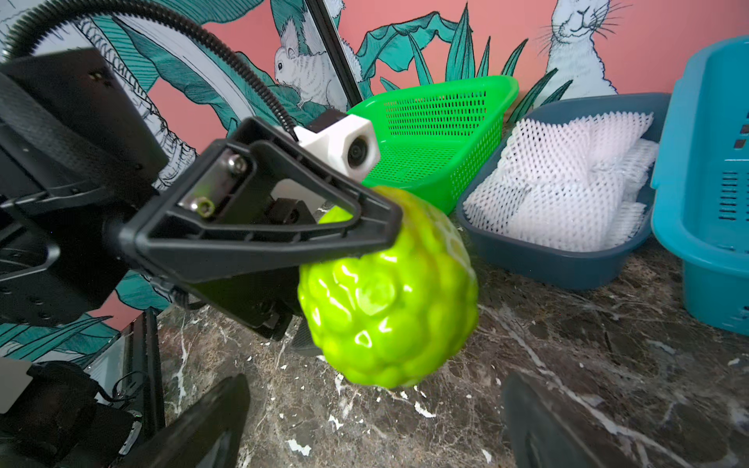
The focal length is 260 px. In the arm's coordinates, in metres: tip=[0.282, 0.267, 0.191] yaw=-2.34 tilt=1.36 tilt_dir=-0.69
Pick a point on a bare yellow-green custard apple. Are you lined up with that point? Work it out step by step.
Bare yellow-green custard apple: pixel (389, 299)
Going straight down, the gripper lands at: (372, 390)
Offset right in the picture ≈ 0.017 m
Offset up in the picture ≈ 0.011 m
Picture right, in the arm's axes = (cos(yaw), sin(yaw)) = (cos(-2.34), sin(-2.34)) = (-0.696, -0.718)
Picture up, in the arm's axes = (-sin(yaw), cos(yaw)) = (0.718, -0.696)
Move = offset right · picture right + offset up · picture up = 0.017 · (-0.696, -0.718) + 0.011 · (0.718, -0.696) = (-0.004, -0.020) m
New position = tip + move = (0.282, 0.267) + (-0.004, -0.020) = (0.278, 0.247) m
Length of the move = √((-0.004)² + (-0.020)²) = 0.02040 m
Lined up (within 0.02 m)? 0.02040 ≥ 0.02, so no
